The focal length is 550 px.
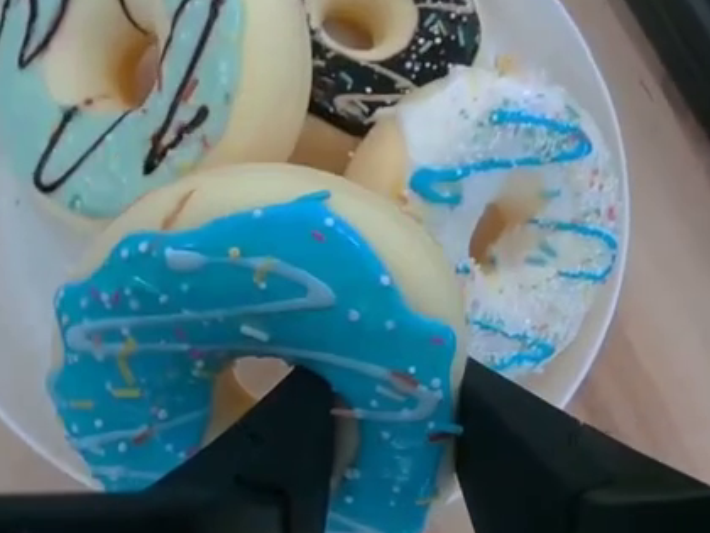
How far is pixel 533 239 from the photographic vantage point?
127mm

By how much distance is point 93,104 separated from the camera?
0.382ft

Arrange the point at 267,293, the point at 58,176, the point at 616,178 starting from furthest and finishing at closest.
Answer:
the point at 616,178 → the point at 58,176 → the point at 267,293

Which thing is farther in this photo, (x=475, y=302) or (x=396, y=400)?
(x=475, y=302)

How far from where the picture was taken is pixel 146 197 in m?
0.090

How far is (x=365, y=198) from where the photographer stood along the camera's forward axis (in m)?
0.087

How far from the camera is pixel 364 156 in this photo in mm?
118

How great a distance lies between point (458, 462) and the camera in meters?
0.096

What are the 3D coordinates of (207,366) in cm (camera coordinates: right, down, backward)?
(-2.6, 1.7, -9.5)

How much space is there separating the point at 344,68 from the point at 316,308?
2.95 inches

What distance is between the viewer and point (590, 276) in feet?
0.450

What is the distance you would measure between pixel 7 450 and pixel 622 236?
0.535 ft

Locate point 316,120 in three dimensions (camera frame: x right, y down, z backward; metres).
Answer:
(-0.009, -0.035, -0.135)

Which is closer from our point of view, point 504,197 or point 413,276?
point 413,276

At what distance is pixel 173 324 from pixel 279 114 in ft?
0.151

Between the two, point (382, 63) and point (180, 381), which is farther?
point (382, 63)

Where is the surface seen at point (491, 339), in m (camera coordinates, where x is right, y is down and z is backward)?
(0.030, 0.016, -0.123)

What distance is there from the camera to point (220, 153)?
4.16 inches

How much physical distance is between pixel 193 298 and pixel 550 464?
0.056 metres

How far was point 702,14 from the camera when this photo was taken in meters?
0.197

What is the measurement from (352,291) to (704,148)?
17.9 cm

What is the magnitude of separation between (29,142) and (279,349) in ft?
0.252

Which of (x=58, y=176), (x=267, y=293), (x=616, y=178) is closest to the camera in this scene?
(x=267, y=293)
